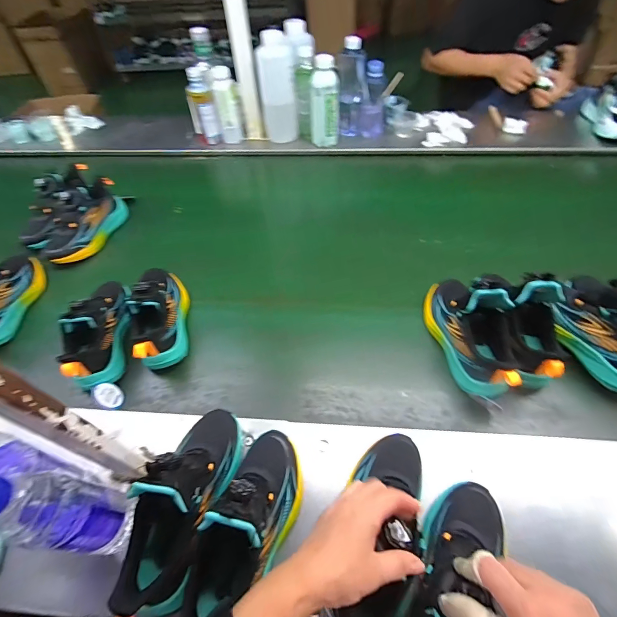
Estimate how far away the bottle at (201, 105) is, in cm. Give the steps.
Edge pixels: (192, 66), (211, 144)
Actual span across the view ≈ 22.4 cm
Apparent span = √((211 − 192)² + (144 − 66)²) = 80 px
Focal length ≈ 350 px
Distance = focal length × actual span / apparent span = 350 × 22.4 / 80 = 98.0 cm
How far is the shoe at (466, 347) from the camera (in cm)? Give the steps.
Edge pixels: (444, 280), (502, 395)
Actual span across the view ≈ 20.4 cm
Apparent span = √((502 − 444)² + (395 − 280)²) = 129 px
Distance = focal length × actual span / apparent span = 350 × 20.4 / 129 = 55.3 cm
